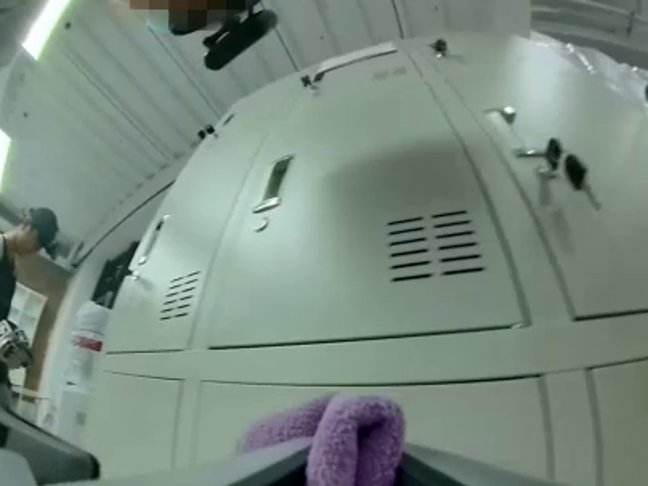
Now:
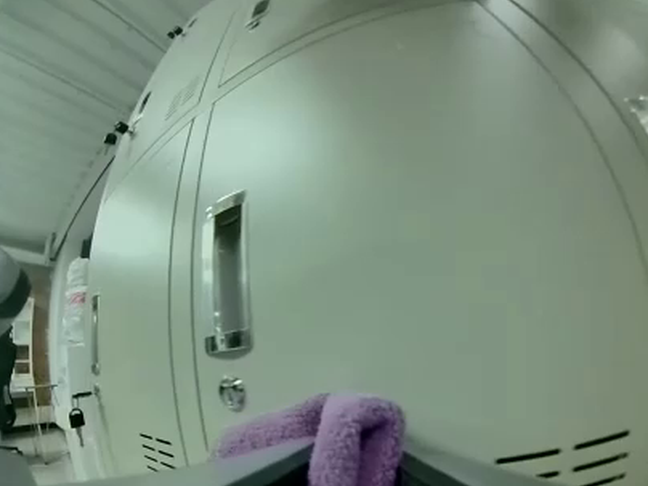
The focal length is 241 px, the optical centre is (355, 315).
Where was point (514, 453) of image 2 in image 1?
out of view
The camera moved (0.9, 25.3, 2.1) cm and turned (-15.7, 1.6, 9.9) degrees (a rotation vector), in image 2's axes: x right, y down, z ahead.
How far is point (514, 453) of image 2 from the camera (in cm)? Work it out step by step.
In image 1: out of view, so can't triangulate
Estimated depth ≈ 8.5 cm
